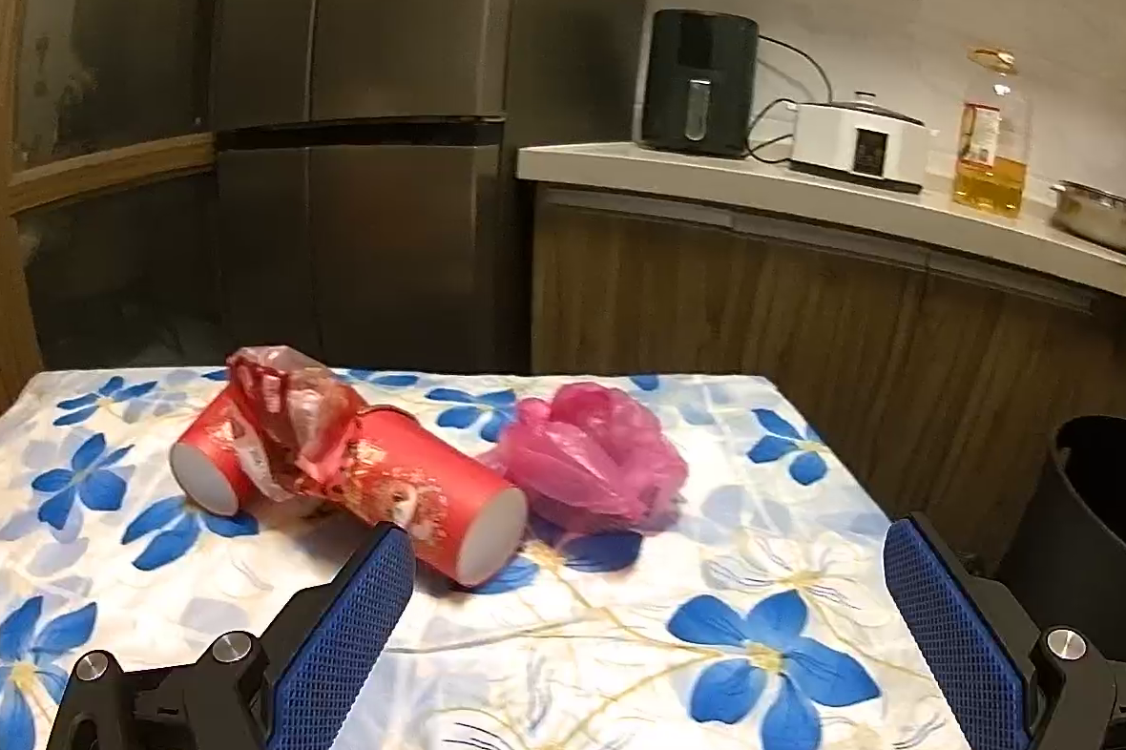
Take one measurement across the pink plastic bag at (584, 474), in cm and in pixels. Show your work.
Real size ≈ 7.6 cm
Opposite edges: (558, 524), (627, 394)
Size in pixels = √((627 − 558)² + (524 − 394)²) = 147 px
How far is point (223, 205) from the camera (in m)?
0.933
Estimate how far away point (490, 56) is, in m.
0.707
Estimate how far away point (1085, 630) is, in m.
0.218
